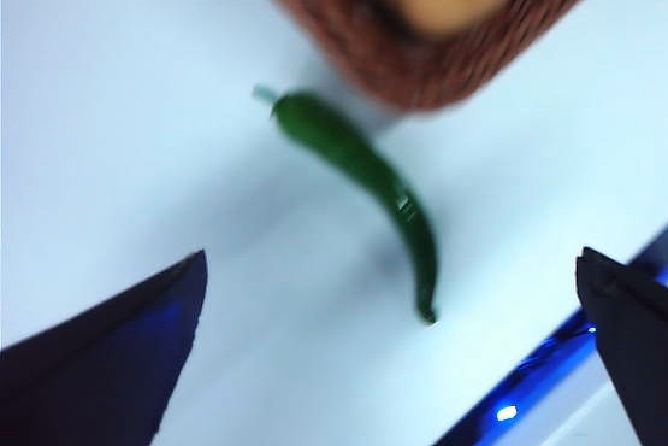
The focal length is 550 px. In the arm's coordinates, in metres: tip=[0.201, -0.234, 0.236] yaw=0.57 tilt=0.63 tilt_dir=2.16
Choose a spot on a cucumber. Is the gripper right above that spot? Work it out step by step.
Cucumber: pixel (361, 181)
Spot straight below the gripper: (400, 293)
Offset right in the image ~ -0.022 m
Offset up in the image ~ 0.062 m
Image right, in the arm's axes = (cos(yaw), sin(yaw)) = (cos(0.57), sin(0.57)) = (0.842, 0.540)
Image up, in the arm's axes = (-sin(yaw), cos(yaw)) = (-0.540, 0.842)
Move = offset right * image right + offset up * image up = -0.022 * (0.842, 0.540) + 0.062 * (-0.540, 0.842) = (-0.052, 0.040) m
New position = tip + move = (0.201, -0.234) + (-0.052, 0.040) = (0.149, -0.194) m
Length of the move = sqrt((-0.052)**2 + 0.040**2) = 0.066 m
Lined up (within 0.02 m)? 0.066 >= 0.02, so no
